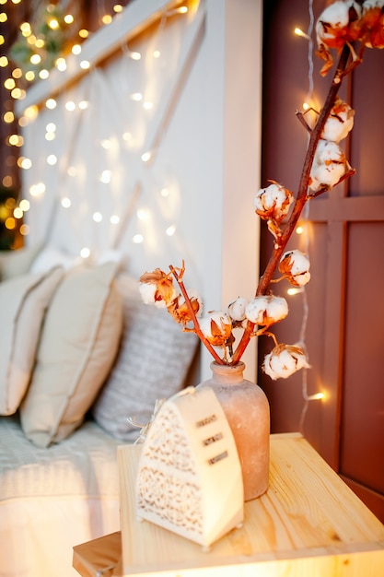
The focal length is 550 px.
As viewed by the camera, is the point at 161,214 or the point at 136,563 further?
the point at 161,214

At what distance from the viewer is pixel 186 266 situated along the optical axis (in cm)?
179

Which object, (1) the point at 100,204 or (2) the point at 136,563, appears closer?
(2) the point at 136,563

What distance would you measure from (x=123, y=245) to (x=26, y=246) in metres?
1.61

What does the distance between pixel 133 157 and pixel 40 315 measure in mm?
766

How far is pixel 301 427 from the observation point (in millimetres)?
1465

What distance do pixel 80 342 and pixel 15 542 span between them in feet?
1.72

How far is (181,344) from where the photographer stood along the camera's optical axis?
61.4 inches

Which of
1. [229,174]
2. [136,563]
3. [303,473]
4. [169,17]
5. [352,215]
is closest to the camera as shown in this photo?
[136,563]

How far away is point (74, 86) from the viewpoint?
2.63 m

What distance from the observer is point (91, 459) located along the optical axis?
1.42 metres

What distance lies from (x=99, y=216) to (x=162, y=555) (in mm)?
1848

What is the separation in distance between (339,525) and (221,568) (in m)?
0.21

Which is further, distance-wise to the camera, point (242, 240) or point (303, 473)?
point (242, 240)

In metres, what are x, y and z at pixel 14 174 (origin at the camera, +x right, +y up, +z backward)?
(-1.29, 0.83, -3.99)

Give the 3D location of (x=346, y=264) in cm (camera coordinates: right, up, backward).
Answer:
(36, 6, -128)

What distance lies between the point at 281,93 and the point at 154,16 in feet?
1.97

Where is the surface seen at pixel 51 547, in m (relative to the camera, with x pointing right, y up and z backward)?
(-0.33, -0.60, -1.28)

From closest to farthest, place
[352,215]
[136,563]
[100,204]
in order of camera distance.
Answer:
[136,563] < [352,215] < [100,204]

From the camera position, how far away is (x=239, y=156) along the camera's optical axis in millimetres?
1474

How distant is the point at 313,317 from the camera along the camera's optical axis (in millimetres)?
1402

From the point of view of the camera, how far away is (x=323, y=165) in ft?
2.79

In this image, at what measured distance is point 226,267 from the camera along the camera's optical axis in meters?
1.48
